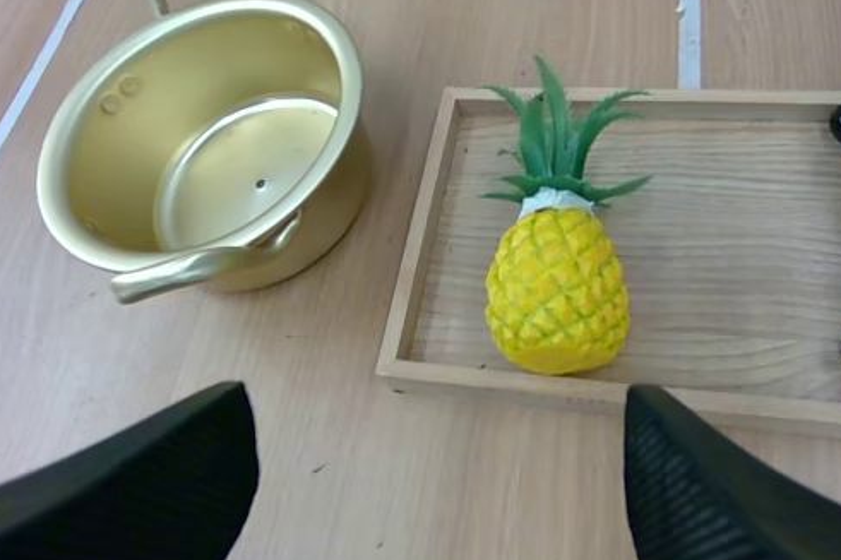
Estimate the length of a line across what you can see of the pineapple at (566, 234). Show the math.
Physical span ≈ 11.1 cm
Edge pixels: (564, 374), (568, 112)
Span in the image = √((568 - 564)² + (374 - 112)²) = 262 px
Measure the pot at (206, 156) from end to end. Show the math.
Physical span ≈ 15.8 cm
Edge pixels: (87, 75), (347, 227)
Span in the image = √((347 - 87)² + (227 - 75)²) = 301 px
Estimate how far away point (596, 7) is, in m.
0.402
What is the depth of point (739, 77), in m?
0.360
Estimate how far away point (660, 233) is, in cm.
31.7
